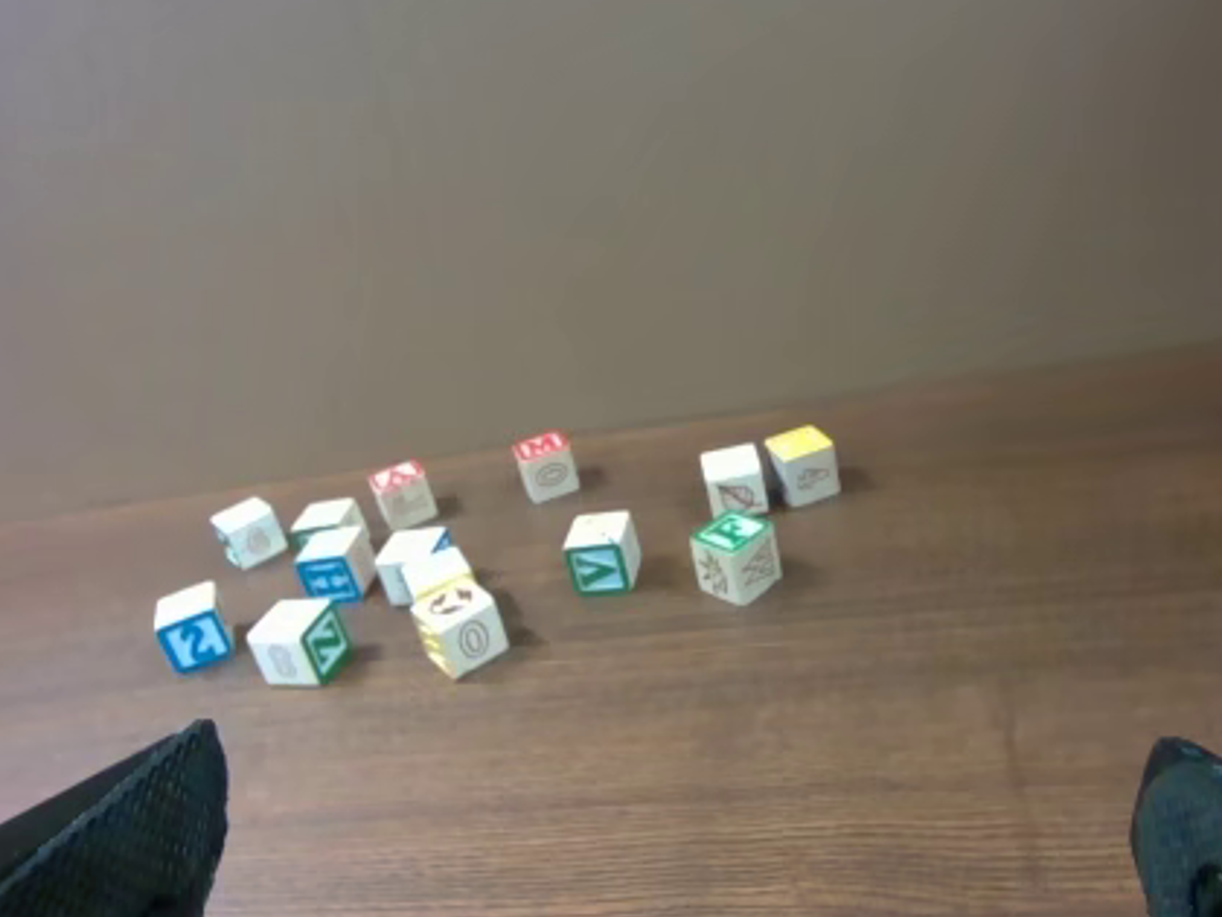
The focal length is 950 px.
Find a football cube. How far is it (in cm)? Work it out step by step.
Location: (187, 627)
Edges: (180, 593), (204, 664)
Span in the image = sqrt((204 - 180)**2 + (664 - 593)**2) = 75 px
True span ~ 3.9 cm
Distance from the camera = focal length * true span / span in the image = 950 * 3.9 / 75 = 49.4 cm
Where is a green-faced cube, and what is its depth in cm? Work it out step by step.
Location: (731, 545)
Edges: (737, 513), (737, 604)
Span in the image = 604 - 513 = 91 px
True span ~ 4.2 cm
Distance from the camera = focal length * true span / span in the image = 950 * 4.2 / 91 = 43.8 cm
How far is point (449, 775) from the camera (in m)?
0.37
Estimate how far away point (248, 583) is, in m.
0.56
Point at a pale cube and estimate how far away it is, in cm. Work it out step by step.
Location: (298, 638)
Edges: (251, 643), (350, 643)
Span in the image = 350 - 251 = 99 px
True span ~ 4.4 cm
Distance from the camera = focal length * true span / span in the image = 950 * 4.4 / 99 = 42.2 cm
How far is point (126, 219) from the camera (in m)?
0.61
